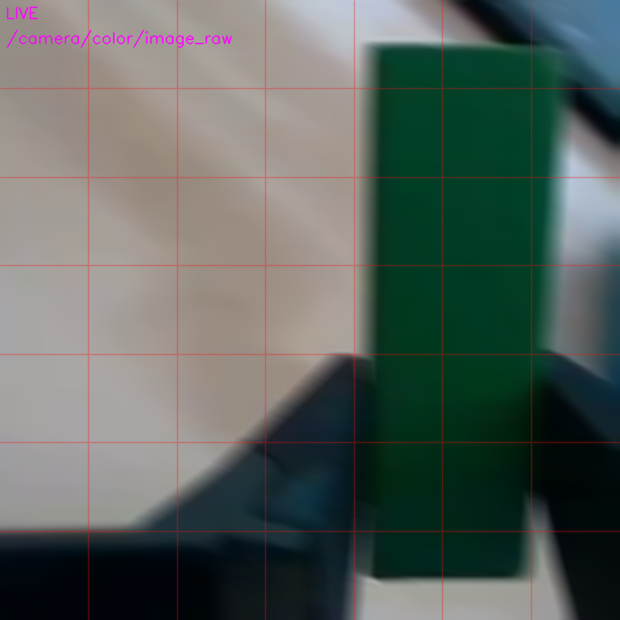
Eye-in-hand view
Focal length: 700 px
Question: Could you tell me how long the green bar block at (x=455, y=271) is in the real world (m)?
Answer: roughly 0.074 m

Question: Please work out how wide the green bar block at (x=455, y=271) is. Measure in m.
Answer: roughly 0.024 m

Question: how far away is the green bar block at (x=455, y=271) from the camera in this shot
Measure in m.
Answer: roughly 0.093 m

